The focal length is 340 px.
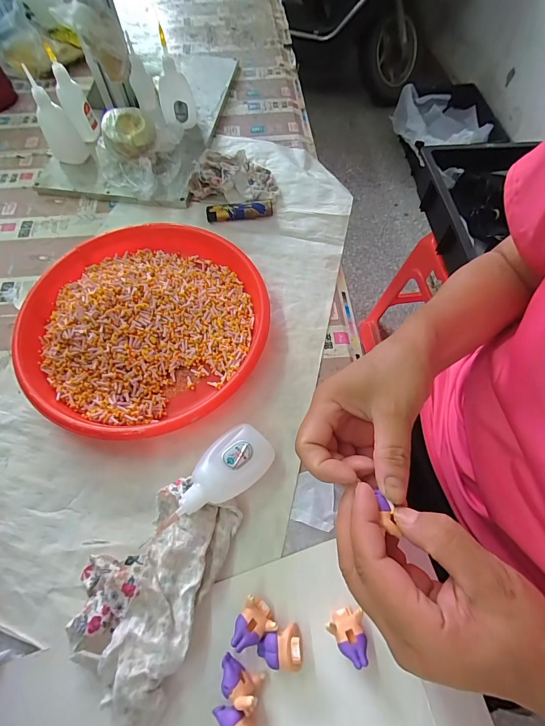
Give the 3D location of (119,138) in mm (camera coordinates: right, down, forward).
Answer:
(-185, -271, 411)

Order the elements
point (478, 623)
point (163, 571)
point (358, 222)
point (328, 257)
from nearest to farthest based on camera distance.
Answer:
1. point (478, 623)
2. point (163, 571)
3. point (328, 257)
4. point (358, 222)

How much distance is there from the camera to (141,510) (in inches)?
10.97

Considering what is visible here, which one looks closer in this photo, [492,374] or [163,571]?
[163,571]

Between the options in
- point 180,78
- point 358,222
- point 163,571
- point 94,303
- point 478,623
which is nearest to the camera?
point 478,623

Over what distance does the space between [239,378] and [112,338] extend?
0.12m

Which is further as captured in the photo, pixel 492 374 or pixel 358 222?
pixel 358 222

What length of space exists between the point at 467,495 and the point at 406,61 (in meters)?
2.02

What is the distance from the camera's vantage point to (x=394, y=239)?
52.75 inches

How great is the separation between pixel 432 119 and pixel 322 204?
1.55 meters

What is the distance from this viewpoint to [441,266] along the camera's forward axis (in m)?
0.69

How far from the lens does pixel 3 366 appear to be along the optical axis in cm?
33.8

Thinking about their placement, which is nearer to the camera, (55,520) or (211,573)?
(211,573)

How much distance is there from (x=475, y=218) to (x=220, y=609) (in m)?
0.79

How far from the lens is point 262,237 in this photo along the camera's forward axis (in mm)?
411

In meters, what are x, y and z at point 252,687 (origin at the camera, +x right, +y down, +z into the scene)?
(-0.013, 0.211, 0.222)

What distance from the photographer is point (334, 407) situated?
0.783ft

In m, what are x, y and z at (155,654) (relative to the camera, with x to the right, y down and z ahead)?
(-0.076, 0.188, 0.220)

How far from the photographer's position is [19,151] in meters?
0.48

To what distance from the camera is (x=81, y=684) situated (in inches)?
8.90

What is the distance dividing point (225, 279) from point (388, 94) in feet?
6.43

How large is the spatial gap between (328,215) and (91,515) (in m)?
0.40

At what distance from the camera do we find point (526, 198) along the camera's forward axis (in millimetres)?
288
